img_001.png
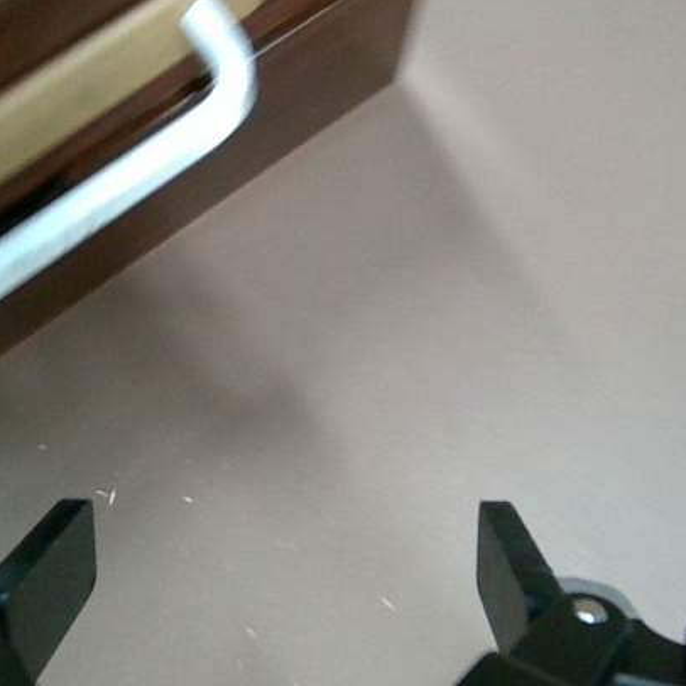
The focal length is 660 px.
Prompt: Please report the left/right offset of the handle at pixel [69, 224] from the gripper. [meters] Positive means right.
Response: -0.054

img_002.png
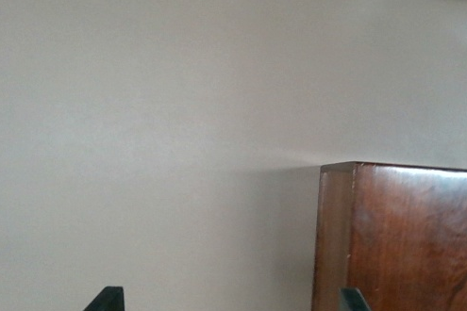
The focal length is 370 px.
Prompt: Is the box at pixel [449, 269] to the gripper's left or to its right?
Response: right

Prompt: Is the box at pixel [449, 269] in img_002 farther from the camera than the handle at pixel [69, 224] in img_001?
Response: yes

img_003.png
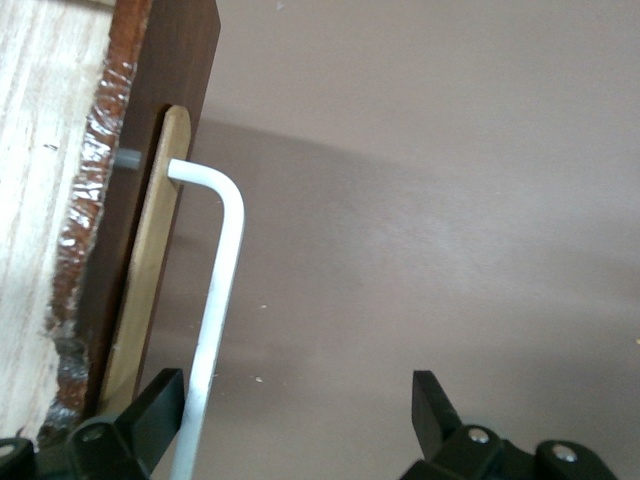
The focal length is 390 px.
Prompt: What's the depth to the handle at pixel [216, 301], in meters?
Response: 0.144

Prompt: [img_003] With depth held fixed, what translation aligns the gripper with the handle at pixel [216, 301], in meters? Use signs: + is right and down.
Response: [-0.029, -0.043]

